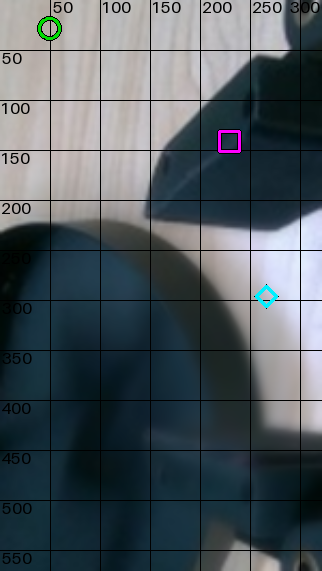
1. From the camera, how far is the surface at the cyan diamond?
22.2 cm
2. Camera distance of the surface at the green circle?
27.3 cm
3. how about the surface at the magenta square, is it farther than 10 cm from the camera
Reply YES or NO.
NO
